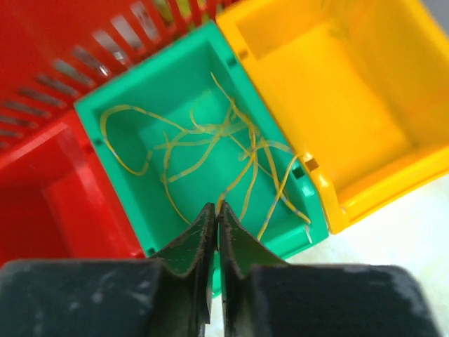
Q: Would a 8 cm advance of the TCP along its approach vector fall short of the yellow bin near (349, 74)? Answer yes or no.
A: yes
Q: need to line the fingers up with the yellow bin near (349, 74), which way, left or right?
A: right
